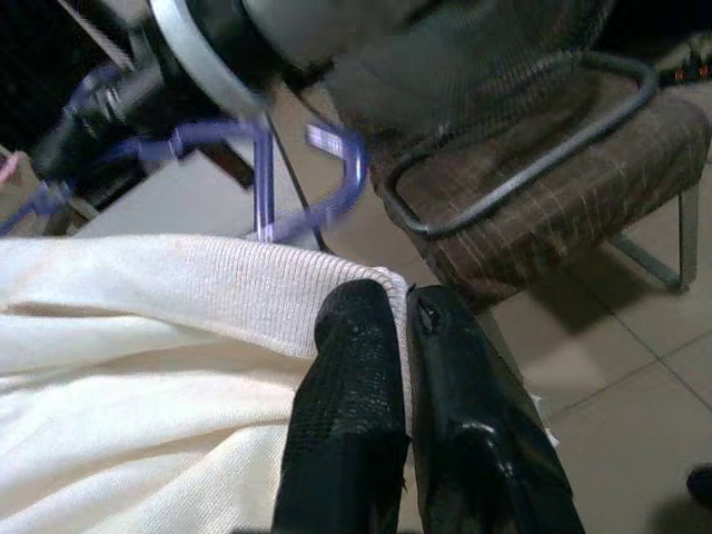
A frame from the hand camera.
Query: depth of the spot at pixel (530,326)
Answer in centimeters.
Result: about 93.2 cm
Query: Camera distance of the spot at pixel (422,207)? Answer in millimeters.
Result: about 672 mm
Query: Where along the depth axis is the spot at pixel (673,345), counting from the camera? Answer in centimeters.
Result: about 80.7 cm
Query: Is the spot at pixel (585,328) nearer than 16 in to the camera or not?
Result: no
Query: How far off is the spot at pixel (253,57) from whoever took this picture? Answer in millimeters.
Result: about 187 mm
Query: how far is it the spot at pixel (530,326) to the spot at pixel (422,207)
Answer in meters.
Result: about 0.423 m
